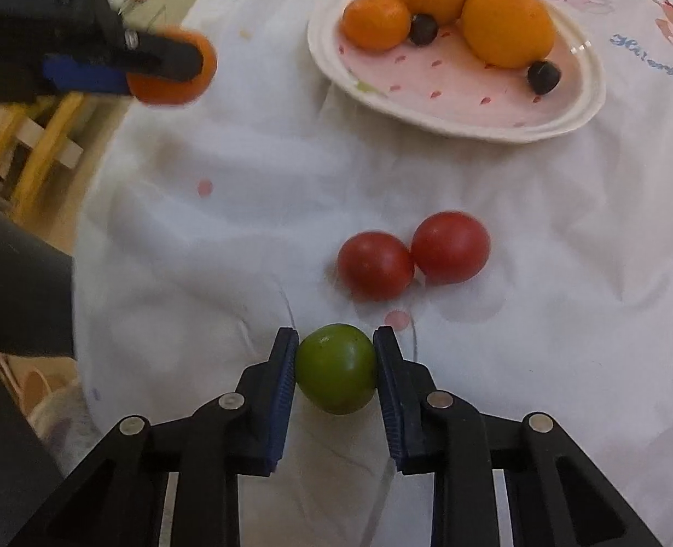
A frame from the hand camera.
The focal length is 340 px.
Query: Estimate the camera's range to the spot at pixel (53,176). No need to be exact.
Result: 41 inches or so.
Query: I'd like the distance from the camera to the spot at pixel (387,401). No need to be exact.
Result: Looks like 4 inches.
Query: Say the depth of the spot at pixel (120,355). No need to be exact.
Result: It's roughly 6 inches from the lens.
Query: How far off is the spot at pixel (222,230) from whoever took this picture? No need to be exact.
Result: I'd estimate 7 inches.
